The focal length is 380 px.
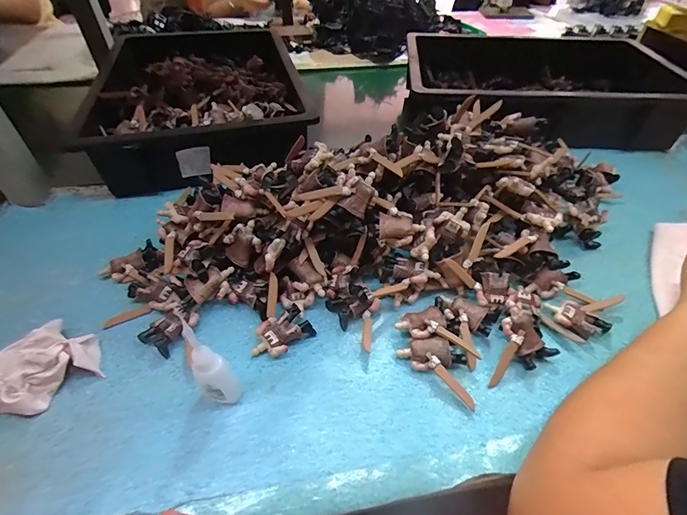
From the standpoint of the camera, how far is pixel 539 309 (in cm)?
38.4

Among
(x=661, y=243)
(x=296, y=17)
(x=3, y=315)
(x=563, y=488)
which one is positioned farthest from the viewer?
(x=296, y=17)

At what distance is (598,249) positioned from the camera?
46.2 centimetres

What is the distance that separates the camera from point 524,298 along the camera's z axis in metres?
0.388

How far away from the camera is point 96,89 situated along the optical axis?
56.6cm

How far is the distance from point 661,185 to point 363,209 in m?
0.481

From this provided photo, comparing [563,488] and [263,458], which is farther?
[263,458]

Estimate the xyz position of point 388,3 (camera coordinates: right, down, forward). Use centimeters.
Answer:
(10.5, -59.8, 88.2)

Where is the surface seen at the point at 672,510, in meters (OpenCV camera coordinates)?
(0.169, 0.130, 0.193)

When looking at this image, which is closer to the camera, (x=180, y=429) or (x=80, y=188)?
(x=180, y=429)

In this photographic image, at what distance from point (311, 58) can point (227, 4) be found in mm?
477

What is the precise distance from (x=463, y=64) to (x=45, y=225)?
76.1 cm

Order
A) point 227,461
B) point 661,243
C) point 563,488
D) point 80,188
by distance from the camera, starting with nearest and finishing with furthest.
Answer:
point 563,488
point 227,461
point 661,243
point 80,188

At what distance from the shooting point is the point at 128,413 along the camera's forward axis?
31.9 cm

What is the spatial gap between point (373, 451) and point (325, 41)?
933 mm

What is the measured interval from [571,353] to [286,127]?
0.424 meters

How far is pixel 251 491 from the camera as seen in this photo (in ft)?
0.917

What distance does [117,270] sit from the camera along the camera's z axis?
16.21 inches

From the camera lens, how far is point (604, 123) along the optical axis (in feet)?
1.880

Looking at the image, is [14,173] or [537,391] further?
[14,173]

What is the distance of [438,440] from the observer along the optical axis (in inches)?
12.11

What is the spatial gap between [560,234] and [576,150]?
20.4 cm

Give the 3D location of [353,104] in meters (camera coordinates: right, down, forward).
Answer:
(0.033, -0.485, 1.194)
